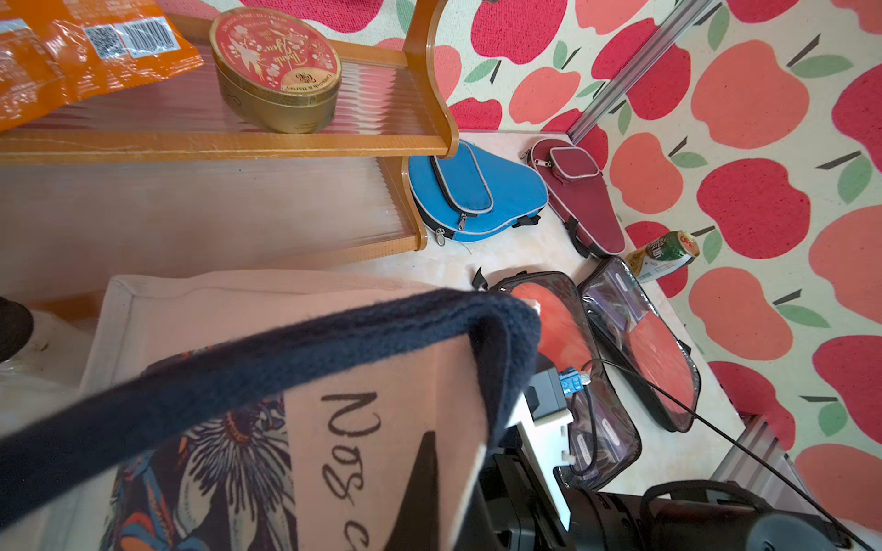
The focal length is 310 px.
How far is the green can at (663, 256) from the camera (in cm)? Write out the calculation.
Real span ≈ 6.5 cm
Opposite edges: (655, 240), (672, 272)
Span in pixels = sqrt((672 - 655)^2 + (272 - 240)^2) = 36 px
Distance = focal length * real span / span in pixels = 310 * 6.5 / 36 = 56.0 cm
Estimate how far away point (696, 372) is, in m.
0.57
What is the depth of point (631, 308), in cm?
55.2
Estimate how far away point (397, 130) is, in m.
0.33
